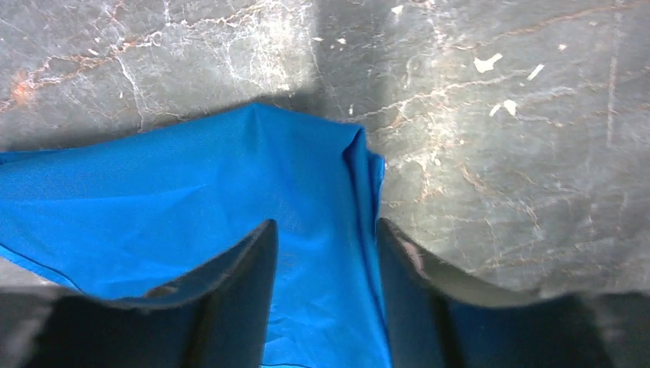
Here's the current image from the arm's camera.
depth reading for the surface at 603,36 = 13.7 centimetres
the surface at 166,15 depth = 14.6 centimetres
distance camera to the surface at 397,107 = 16.0 centimetres
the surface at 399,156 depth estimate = 17.4 centimetres
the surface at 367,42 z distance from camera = 14.6 centimetres
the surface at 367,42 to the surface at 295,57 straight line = 3.3 centimetres
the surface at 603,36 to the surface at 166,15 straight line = 18.8 centimetres
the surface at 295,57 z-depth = 15.2 centimetres
